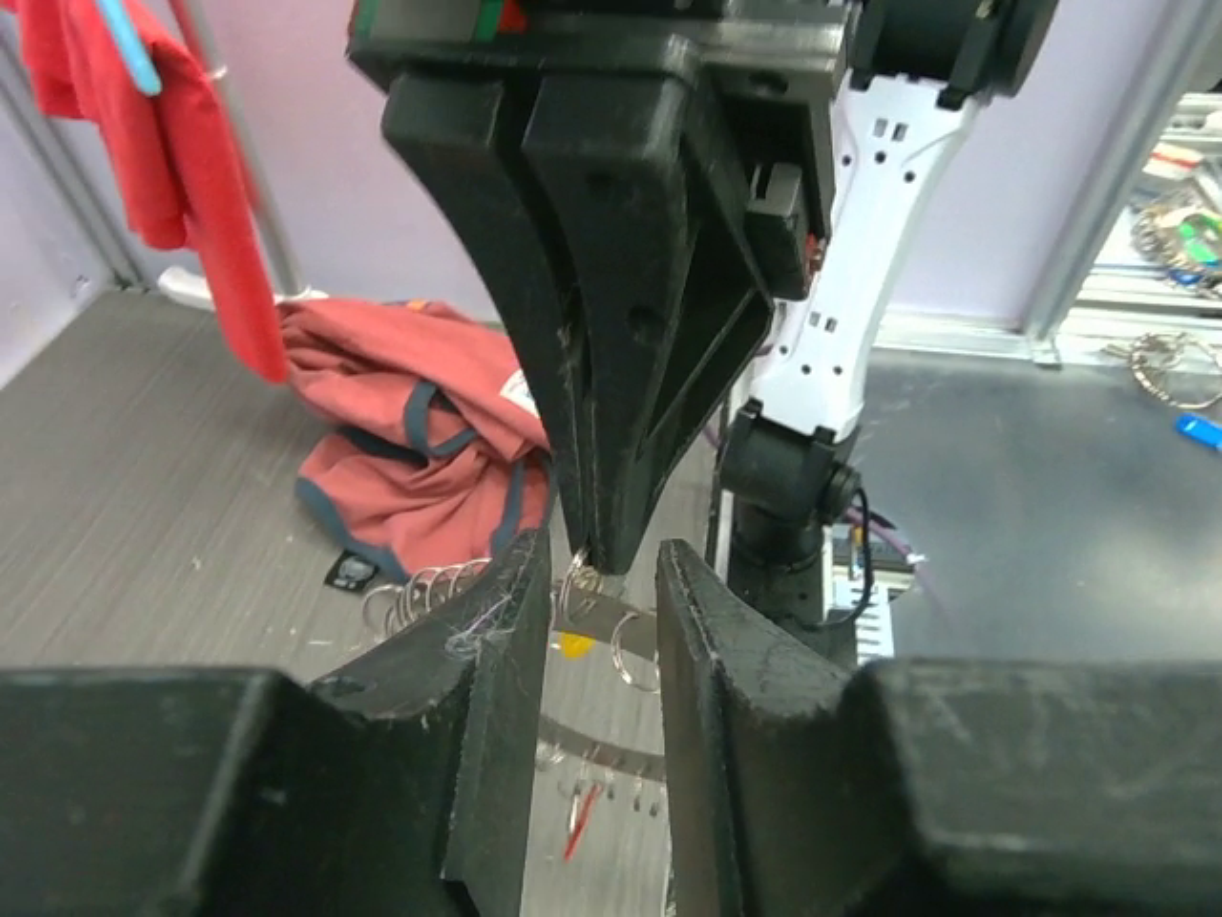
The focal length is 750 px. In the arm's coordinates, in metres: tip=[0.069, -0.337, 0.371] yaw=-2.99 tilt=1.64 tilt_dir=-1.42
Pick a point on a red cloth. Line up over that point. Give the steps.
Red cloth: at (172, 148)
Going straight down, the gripper lands: below the image
Gap right in the image ≈ -0.258 m
Gap up in the image ≈ 0.339 m
Image right, in the arm's axes = (cos(yaw), sin(yaw)) = (cos(-2.99), sin(-2.99)) = (-0.989, -0.151)
Image up, in the arm's axes = (-sin(yaw), cos(yaw)) = (0.151, -0.989)
Move = gap right * image right + gap up * image up = -0.258 * (-0.989, -0.151) + 0.339 * (0.151, -0.989) = (0.306, -0.296) m
Goal = tip + move = (0.069, -0.337) + (0.306, -0.296) = (0.375, -0.633) m
Distance to move = sqrt(0.306^2 + (-0.296)^2) = 0.426 m
Lined up before moving (within 0.02 m)? 0.426 >= 0.02, so no
